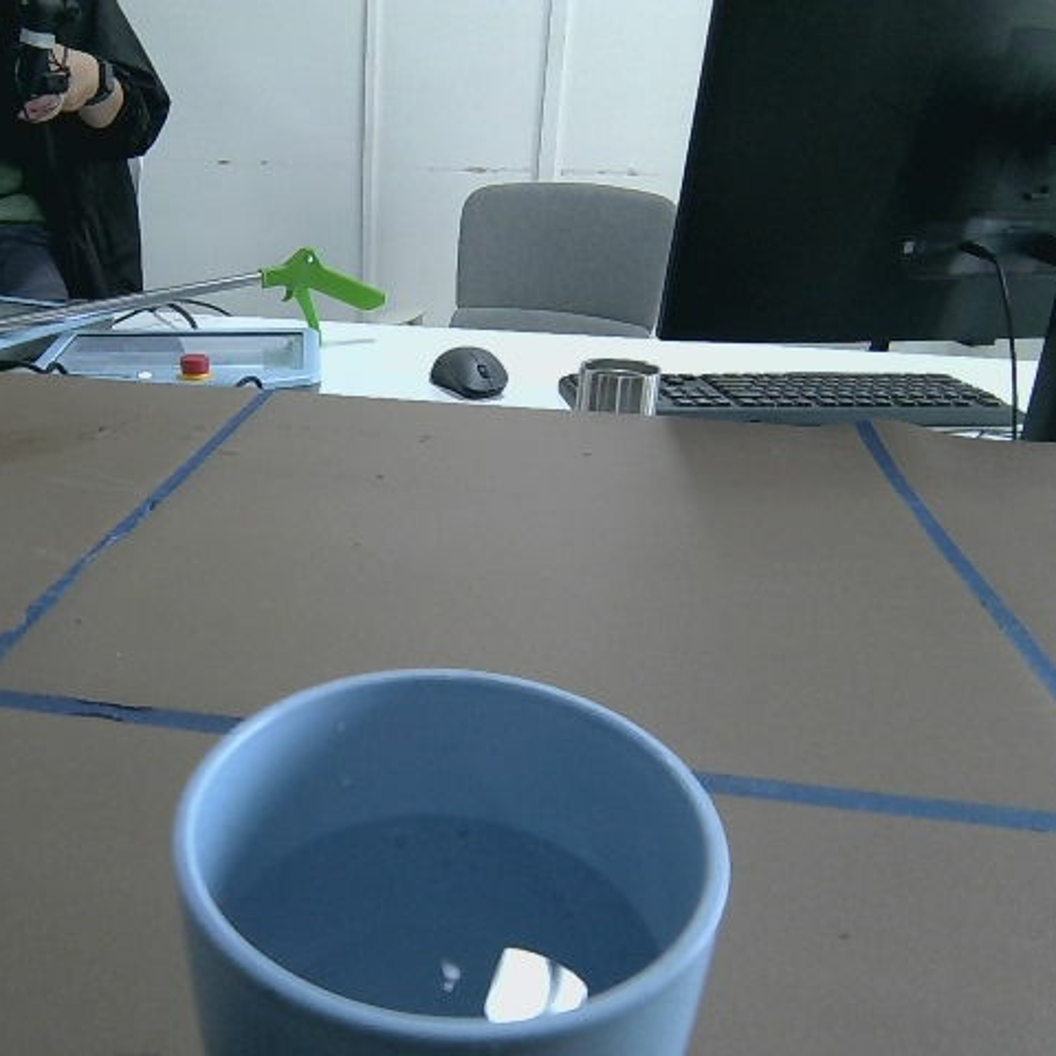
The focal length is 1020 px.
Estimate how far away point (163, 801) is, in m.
0.31
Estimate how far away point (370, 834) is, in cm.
18.5
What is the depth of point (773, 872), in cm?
28.8
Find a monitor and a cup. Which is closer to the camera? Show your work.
Monitor: at (876, 137), depth: about 68.8 cm
Cup: at (432, 859), depth: about 18.9 cm
Compare the depths: 18.9 < 68.8
Closer: cup
